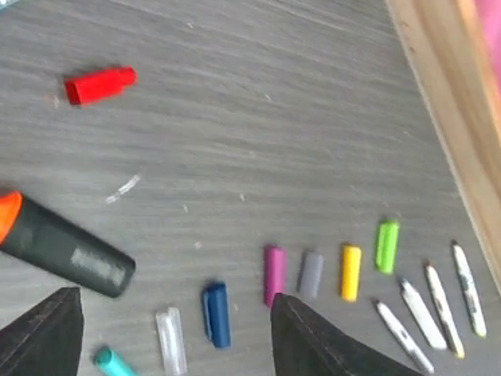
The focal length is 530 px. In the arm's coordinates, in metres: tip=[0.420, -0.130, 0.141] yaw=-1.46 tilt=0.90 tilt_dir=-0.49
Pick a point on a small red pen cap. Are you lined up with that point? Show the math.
Small red pen cap: pixel (92, 87)
Where the gripper would land if it went straight down: (36, 241)
Gap right in the picture ≈ 0.030 m
Gap up in the picture ≈ 0.069 m
Picture right, in the arm's axes = (cos(yaw), sin(yaw)) = (cos(-1.46), sin(-1.46)) = (0.111, -0.994)
Picture up, in the arm's axes = (-sin(yaw), cos(yaw)) = (0.994, 0.111)
Move = gap right × picture right + gap up × picture up = 0.030 × (0.111, -0.994) + 0.069 × (0.994, 0.111) = (0.072, -0.022) m
New position = tip + move = (0.420, -0.130) + (0.072, -0.022) = (0.492, -0.152) m
Distance to move = √(0.072² + (-0.022)²) = 0.075 m
Lined up (within 0.02 m)? 0.075 ≥ 0.02, so no
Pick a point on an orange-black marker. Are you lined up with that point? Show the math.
Orange-black marker: pixel (23, 228)
Where the gripper would land if it went straight down: (36, 241)
Gap right in the picture ≈ -0.006 m
Gap up in the picture ≈ 0.007 m
Picture right, in the arm's axes = (cos(yaw), sin(yaw)) = (cos(-1.46), sin(-1.46)) = (0.111, -0.994)
Picture up, in the arm's axes = (-sin(yaw), cos(yaw)) = (0.994, 0.111)
Move = gap right × picture right + gap up × picture up = -0.006 × (0.111, -0.994) + 0.007 × (0.994, 0.111) = (0.006, 0.007) m
New position = tip + move = (0.420, -0.130) + (0.006, 0.007) = (0.426, -0.123) m
Distance to move = √(0.006² + 0.007²) = 0.009 m
Lined up (within 0.02 m)? 0.009 < 0.02, so yes
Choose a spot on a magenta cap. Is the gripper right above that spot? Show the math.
Magenta cap: pixel (277, 258)
Where the gripper would land if it went straight down: (36, 241)
Gap right in the picture ≈ 0.161 m
Gap up in the picture ≈ -0.028 m
Picture right, in the arm's axes = (cos(yaw), sin(yaw)) = (cos(-1.46), sin(-1.46)) = (0.111, -0.994)
Picture up, in the arm's axes = (-sin(yaw), cos(yaw)) = (0.994, 0.111)
Move = gap right × picture right + gap up × picture up = 0.161 × (0.111, -0.994) + (-0.028) × (0.994, 0.111) = (-0.010, -0.163) m
New position = tip + move = (0.420, -0.130) + (-0.010, -0.163) = (0.410, -0.293) m
Distance to move = √((-0.010)² + (-0.163)²) = 0.163 m
Lined up (within 0.02 m)? 0.163 ≥ 0.02, so no
